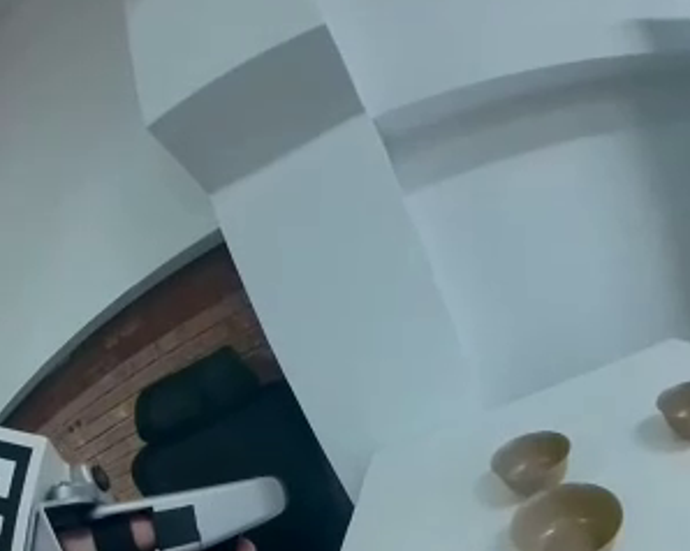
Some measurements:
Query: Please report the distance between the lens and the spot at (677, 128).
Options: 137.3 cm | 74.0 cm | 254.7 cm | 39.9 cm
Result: 74.0 cm
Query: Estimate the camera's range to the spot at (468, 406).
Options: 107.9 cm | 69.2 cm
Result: 69.2 cm
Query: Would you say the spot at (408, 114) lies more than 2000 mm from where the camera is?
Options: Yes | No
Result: No
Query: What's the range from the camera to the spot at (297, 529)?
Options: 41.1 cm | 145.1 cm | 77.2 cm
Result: 77.2 cm
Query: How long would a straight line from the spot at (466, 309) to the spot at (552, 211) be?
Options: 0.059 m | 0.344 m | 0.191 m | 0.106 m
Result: 0.344 m
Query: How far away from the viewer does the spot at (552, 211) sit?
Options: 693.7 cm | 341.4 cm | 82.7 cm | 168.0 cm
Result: 82.7 cm
